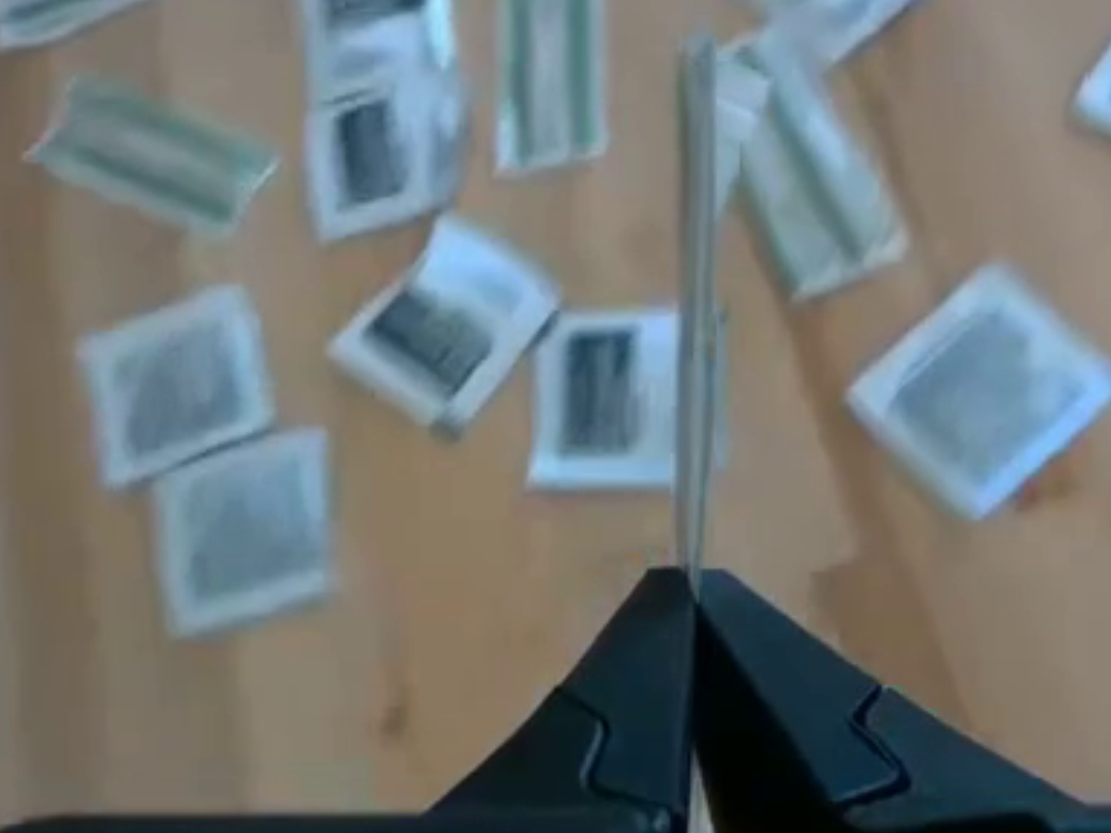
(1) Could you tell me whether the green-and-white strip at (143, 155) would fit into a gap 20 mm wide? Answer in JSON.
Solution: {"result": false}
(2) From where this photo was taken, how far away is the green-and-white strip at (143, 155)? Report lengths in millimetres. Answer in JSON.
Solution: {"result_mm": 321}
